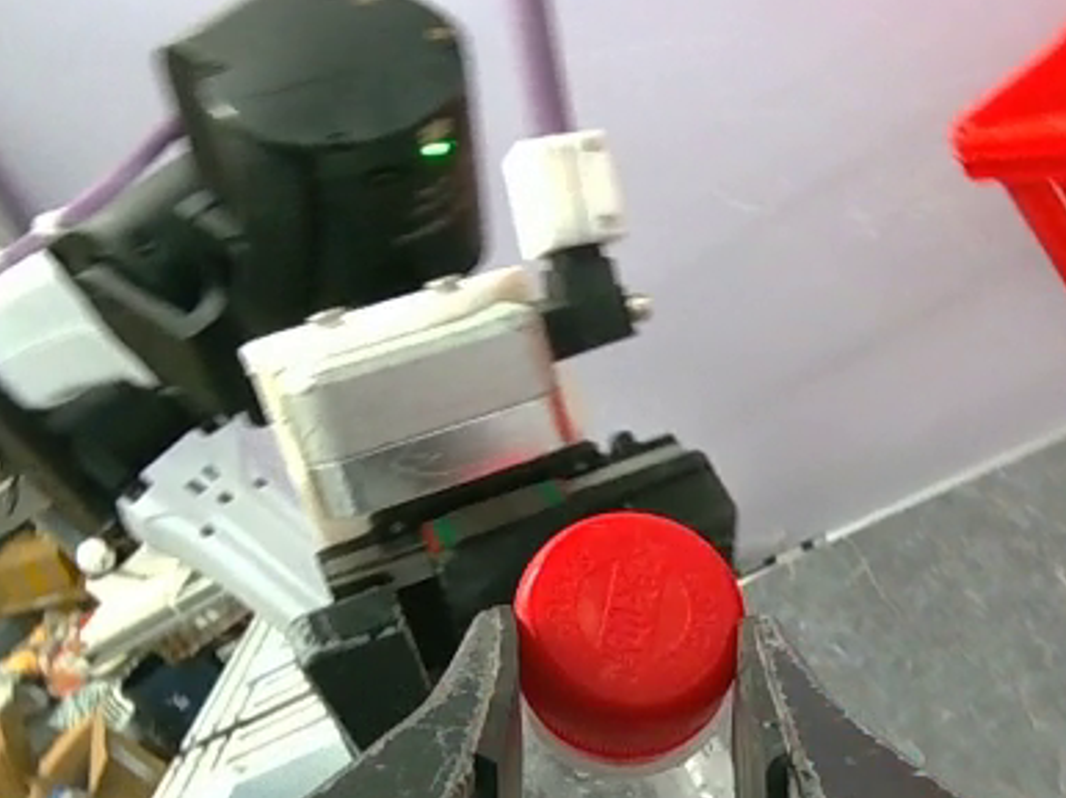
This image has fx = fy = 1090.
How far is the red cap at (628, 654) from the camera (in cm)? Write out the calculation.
Actual span ≈ 3.3 cm
Endpoints: (628, 514), (628, 760)
Span in the image = 760 − 514 = 246 px
Distance = focal length × actual span / span in the image = 1090 × 3.3 / 246 = 14.6 cm
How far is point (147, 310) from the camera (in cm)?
29.3
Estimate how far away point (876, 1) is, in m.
0.631
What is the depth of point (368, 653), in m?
0.208
